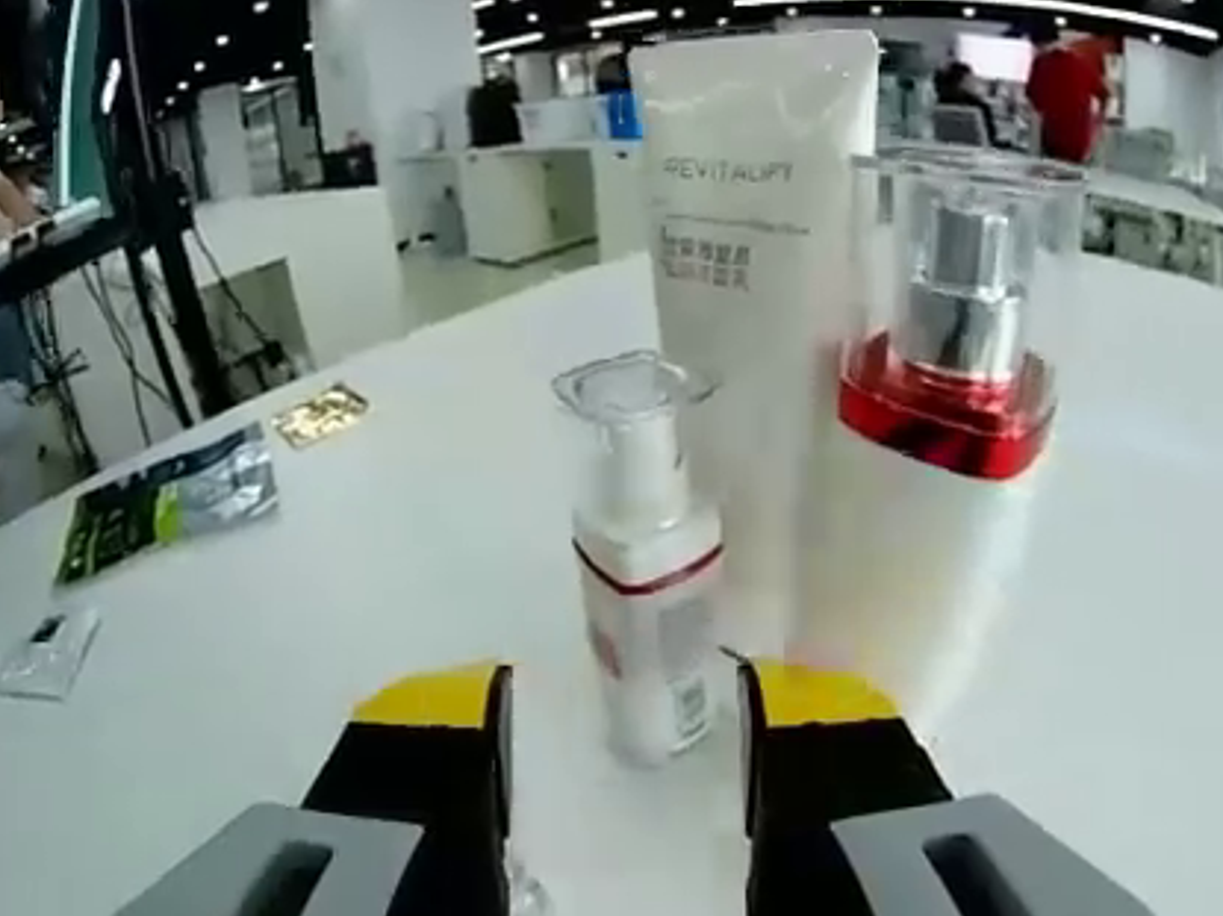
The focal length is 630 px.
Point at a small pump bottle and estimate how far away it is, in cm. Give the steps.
Position in the image: (646, 581)
Opposite edges: (578, 565), (724, 548)
Span in the image = sqrt((724 - 578)**2 + (565 - 548)**2) = 147 px
Real span ~ 3.2 cm
Depth = focal length * real span / span in the image = 630 * 3.2 / 147 = 13.7 cm
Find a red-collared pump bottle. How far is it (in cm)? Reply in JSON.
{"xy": [950, 437], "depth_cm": 9.0}
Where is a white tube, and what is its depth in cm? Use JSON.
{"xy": [755, 290], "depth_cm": 12.0}
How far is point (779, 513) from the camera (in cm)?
13.3
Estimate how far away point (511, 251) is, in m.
3.672
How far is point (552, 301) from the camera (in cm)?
57.8
